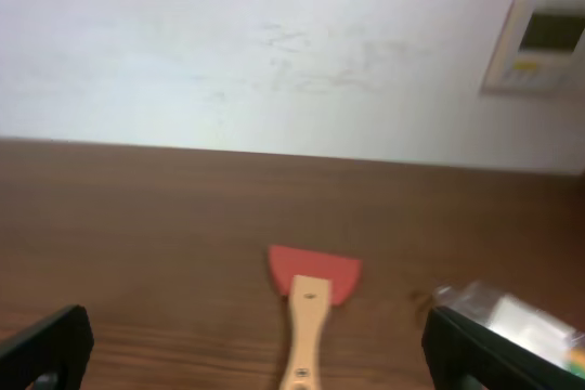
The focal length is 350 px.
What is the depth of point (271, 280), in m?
0.354
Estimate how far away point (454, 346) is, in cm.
8.1
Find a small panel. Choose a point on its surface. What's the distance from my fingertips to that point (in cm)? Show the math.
Where the fingertips would meet: pixel (254, 323), depth ≈ 9.5 cm
Small panel: pixel (540, 43), depth ≈ 52.0 cm
Forward = object depth − fingertip depth = 52.0 − 9.5 = 42.5 cm
Right of the fingertips ≈ 42.5 cm
Down from the fingertips ≈ -25.9 cm
Distance = √(forward² + right² + down²) = √(42.5² + 42.5² + (-25.9)²) = 65.4 cm
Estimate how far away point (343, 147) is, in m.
0.623
